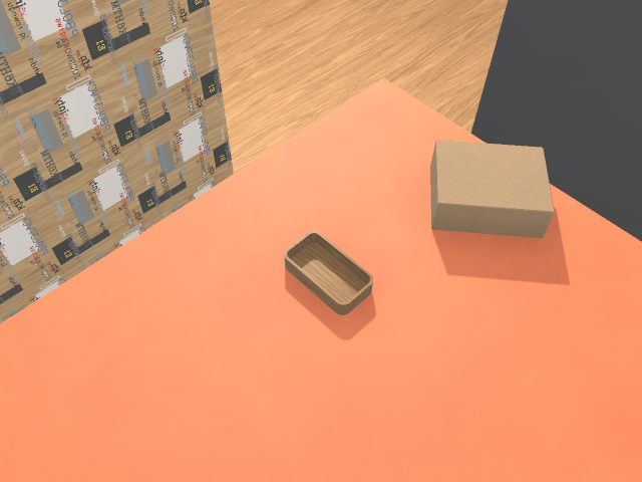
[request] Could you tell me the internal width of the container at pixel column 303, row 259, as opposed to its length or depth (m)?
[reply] 0.04
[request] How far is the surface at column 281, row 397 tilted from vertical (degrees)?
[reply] 90
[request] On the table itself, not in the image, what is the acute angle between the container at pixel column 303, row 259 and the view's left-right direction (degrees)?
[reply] 45
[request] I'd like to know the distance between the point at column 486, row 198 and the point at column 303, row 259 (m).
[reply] 0.17
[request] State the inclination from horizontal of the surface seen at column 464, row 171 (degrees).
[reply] 0
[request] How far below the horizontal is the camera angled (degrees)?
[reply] 53
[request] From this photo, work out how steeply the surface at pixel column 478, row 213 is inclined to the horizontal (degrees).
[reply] 90
